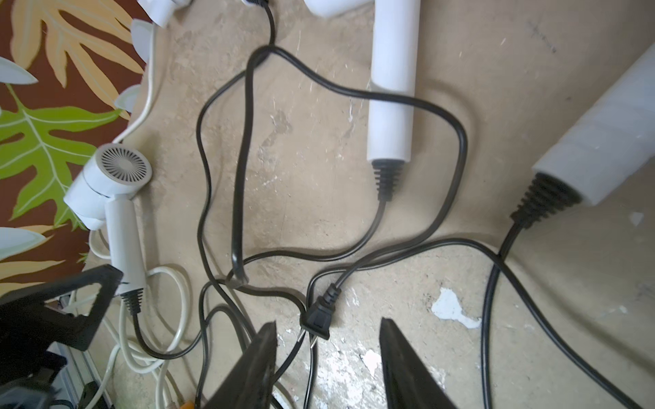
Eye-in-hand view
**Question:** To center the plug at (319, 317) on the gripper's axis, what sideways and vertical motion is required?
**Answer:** left 0.7 centimetres and down 8.0 centimetres

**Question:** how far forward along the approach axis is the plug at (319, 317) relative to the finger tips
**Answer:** 7.2 centimetres

